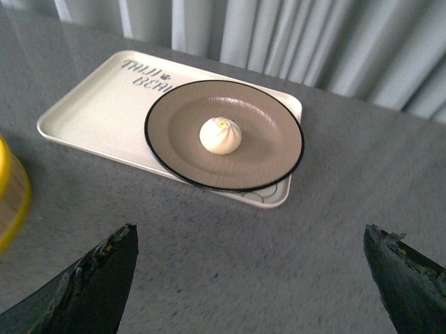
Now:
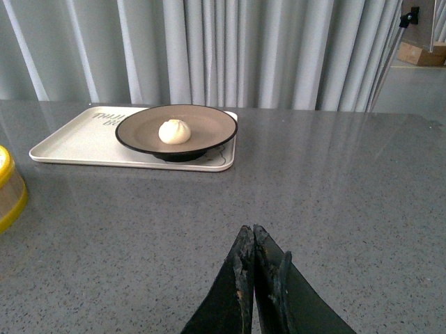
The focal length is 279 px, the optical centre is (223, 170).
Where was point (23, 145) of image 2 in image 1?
[33, 101]
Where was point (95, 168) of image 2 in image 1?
[115, 163]
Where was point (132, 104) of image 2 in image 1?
[173, 50]
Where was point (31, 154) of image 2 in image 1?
[39, 127]
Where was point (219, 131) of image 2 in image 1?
[279, 143]
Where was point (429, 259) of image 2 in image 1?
out of view
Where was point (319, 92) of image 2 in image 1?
[415, 88]
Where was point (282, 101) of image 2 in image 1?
[362, 87]
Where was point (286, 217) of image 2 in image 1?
[340, 313]
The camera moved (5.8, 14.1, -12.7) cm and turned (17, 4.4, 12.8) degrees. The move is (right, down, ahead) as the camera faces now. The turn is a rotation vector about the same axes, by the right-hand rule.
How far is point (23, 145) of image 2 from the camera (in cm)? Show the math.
Match in image 1: (33, 101)
Lens distortion: small
Without the rotation = (33, 101) rotated by (-17, -4.4, -12.8) degrees = (-1, 231)
Shift in y = 231 - 145 = 86 px
Pixels from centre = 231 - 170 = 61 px
Depth = (focal length × move down - pixels from centre × move ahead) / shift = (279 × 14.1 - 61 × (-12.7)) / 86 = (3933.9 - (-774.7)) / 86 = 4708.6 / 86 = 54.8 cm
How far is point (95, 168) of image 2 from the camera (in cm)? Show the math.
Match in image 1: (115, 163)
Lens distortion: small
Without the rotation = (115, 163) rotated by (-17, -4.4, -12.8) degrees = (94, 278)
Shift in y = 278 - 168 = 110 px
Pixels from centre = 278 - 170 = 108 px
Depth = (focal length × move down - pixels from centre × move ahead) / shift = (279 × 14.1 - 108 × (-12.7)) / 110 = (3933.9 - (-1371.6)) / 110 = 5305.5 / 110 = 48.2 cm
